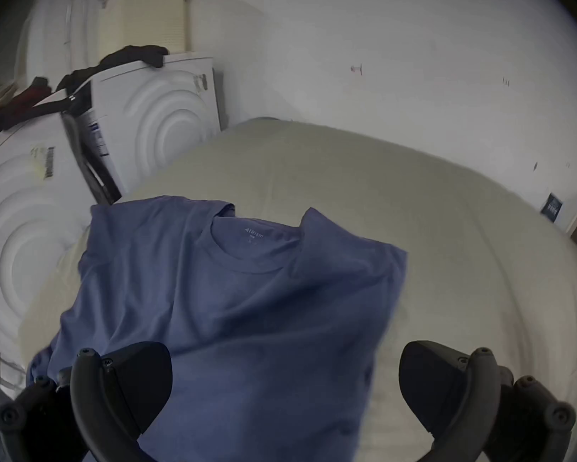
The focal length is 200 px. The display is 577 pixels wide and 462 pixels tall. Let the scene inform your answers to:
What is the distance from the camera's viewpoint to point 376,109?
2.229 ft

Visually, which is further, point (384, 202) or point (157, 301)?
point (384, 202)

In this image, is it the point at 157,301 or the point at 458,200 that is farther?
the point at 458,200

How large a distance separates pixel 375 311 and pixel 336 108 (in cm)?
82.7

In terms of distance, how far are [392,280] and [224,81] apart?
1.089 meters

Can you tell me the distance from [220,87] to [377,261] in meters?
1.080

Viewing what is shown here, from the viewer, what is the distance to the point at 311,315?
0.621 ft

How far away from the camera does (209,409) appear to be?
123 millimetres

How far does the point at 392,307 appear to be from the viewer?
18.7cm

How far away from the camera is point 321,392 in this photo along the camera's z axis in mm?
135

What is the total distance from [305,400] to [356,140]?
611 mm

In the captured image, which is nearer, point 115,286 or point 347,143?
point 115,286

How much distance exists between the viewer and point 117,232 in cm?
29.5

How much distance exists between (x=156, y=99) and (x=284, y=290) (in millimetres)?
707

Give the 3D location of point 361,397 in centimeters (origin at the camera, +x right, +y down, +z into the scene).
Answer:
(6.5, 14.4, 12.8)

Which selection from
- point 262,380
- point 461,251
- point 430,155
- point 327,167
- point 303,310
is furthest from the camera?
point 430,155

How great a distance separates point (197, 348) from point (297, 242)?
6.56 inches

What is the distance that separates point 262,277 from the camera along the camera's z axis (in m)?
0.224

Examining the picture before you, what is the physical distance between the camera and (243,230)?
276mm

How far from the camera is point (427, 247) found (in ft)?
0.797

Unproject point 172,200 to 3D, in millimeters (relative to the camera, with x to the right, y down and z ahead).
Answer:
(-221, -62, 345)

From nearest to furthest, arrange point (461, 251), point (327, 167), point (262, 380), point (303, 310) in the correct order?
point (262, 380)
point (303, 310)
point (461, 251)
point (327, 167)

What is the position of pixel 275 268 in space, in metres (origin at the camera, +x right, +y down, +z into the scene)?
(-0.015, 0.044, 0.230)
